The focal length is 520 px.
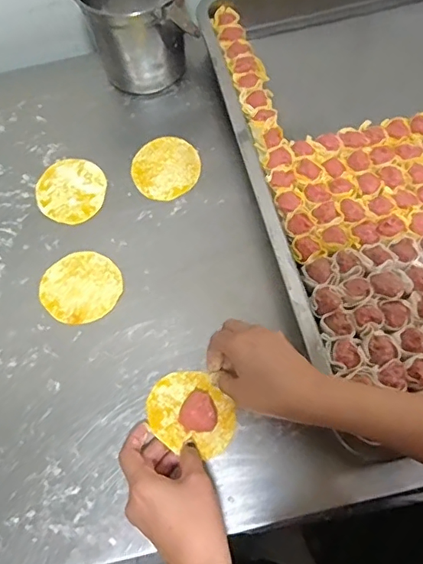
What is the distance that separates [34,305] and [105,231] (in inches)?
4.41

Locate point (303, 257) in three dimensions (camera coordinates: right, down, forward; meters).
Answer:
(0.094, -0.025, 0.536)

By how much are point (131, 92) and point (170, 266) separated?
0.847 feet

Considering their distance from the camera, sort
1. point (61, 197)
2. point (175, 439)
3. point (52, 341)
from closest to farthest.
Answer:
point (175, 439), point (52, 341), point (61, 197)

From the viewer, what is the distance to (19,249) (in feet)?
1.912

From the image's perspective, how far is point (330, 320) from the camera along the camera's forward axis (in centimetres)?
50.2

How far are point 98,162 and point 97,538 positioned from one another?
1.328 ft

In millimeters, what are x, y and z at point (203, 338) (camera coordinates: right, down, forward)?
(-8, 58, 535)

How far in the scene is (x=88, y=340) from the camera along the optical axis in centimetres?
53.9

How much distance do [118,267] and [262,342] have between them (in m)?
0.199

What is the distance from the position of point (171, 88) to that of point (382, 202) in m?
0.309

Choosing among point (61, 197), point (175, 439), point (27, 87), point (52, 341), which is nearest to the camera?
point (175, 439)

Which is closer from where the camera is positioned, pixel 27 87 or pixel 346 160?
pixel 346 160

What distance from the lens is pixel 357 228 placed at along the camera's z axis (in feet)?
1.772

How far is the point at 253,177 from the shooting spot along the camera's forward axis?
0.557m

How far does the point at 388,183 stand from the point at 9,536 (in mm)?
506

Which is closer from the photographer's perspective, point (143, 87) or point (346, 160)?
point (346, 160)

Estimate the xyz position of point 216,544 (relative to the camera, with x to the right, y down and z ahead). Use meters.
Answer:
(0.003, 0.193, 0.388)

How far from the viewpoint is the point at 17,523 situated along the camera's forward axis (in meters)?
0.472

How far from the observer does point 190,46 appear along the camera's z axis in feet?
2.303

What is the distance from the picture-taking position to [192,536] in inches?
15.32

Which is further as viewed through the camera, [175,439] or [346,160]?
[346,160]

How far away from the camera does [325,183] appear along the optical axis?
56.4 centimetres
